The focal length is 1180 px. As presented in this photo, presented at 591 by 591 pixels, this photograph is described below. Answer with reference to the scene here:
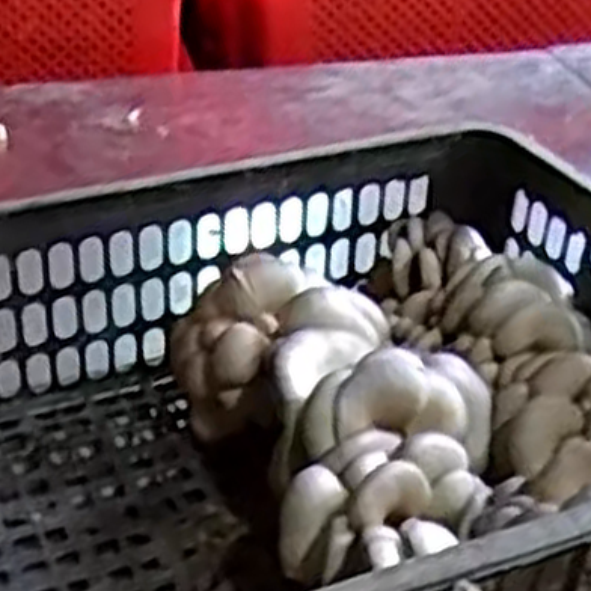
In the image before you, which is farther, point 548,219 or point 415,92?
point 415,92

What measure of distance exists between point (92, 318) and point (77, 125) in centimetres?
43.7

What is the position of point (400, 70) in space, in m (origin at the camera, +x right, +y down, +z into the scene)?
(0.118, -0.256, 1.349)

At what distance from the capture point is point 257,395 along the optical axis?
2.531ft

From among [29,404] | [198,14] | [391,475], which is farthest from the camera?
[198,14]

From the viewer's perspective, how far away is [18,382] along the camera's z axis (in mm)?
819

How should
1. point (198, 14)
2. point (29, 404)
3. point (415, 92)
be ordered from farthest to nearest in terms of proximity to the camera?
point (198, 14), point (415, 92), point (29, 404)

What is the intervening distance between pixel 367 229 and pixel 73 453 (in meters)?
0.274

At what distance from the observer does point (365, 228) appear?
88.5cm

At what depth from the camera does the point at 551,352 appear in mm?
760

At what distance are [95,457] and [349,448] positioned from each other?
7.78 inches

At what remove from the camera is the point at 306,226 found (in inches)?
33.81

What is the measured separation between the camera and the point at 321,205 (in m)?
0.857

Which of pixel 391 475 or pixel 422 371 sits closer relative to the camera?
pixel 391 475

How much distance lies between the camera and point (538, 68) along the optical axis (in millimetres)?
1390

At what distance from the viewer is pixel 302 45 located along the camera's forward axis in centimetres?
148.7

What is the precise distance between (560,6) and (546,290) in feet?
2.640

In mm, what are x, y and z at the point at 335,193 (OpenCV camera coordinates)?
(28, -73, 855)

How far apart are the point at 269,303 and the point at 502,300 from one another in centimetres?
15.2

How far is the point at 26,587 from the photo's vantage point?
0.689m

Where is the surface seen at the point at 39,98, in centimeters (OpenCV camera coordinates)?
(-27.7, -21.3, 125.8)

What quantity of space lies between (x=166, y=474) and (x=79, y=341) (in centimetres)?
11.8
